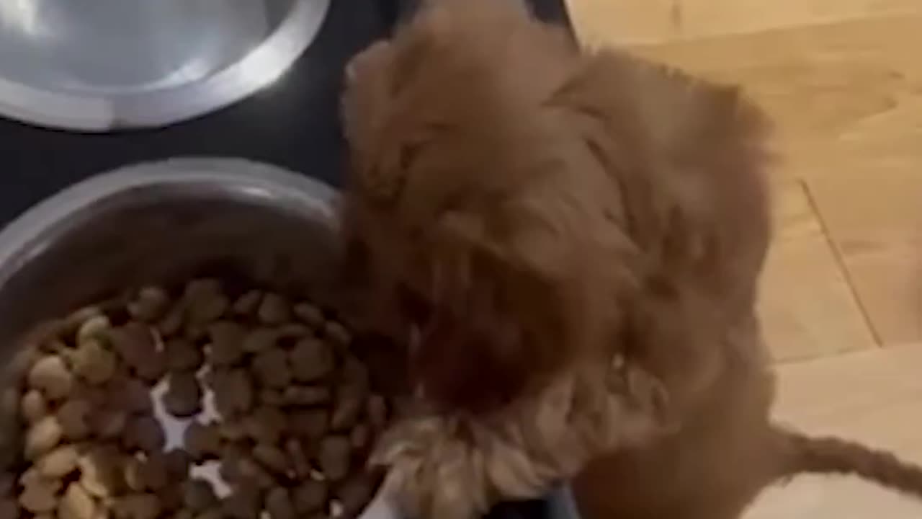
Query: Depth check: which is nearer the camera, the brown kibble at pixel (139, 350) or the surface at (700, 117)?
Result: the surface at (700, 117)
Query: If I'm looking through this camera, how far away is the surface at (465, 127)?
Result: 0.481 m
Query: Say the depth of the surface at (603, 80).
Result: 0.498 m
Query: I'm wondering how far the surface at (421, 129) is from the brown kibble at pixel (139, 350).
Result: 0.149 m
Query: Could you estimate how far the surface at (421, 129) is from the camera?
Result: 0.486 m
